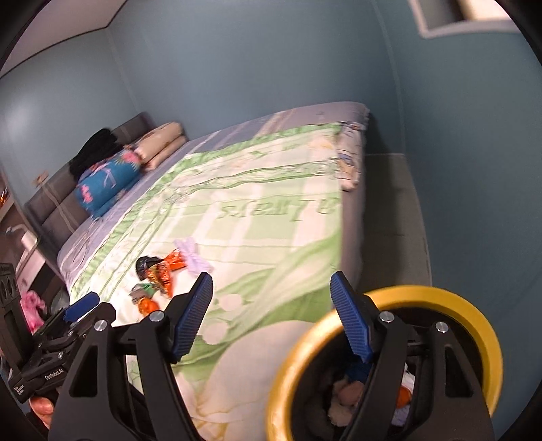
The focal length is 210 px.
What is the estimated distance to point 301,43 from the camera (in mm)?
1092

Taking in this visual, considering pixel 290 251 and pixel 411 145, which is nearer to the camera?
pixel 290 251

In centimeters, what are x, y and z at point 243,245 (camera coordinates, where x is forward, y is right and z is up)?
(46.8, -6.5, -5.7)

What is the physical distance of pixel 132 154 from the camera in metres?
1.452

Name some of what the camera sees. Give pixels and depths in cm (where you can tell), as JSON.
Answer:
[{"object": "yellow-rimmed black bin", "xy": [457, 305]}, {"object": "narrow floor strip", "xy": [389, 210], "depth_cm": 102.5}]

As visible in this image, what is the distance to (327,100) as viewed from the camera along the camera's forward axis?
4.477ft

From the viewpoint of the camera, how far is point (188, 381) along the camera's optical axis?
246 millimetres

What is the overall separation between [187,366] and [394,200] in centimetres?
122.6

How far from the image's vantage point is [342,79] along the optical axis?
1196 mm

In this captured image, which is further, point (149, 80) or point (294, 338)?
point (149, 80)

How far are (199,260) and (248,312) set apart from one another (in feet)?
0.626

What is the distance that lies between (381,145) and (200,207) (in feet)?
4.784

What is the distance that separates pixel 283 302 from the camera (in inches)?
12.86

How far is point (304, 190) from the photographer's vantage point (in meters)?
0.544

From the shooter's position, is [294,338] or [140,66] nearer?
[294,338]

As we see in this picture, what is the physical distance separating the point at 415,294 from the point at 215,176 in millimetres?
824

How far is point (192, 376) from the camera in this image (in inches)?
9.93

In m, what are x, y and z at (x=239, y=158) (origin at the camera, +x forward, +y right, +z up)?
(0.871, -0.143, 0.267)
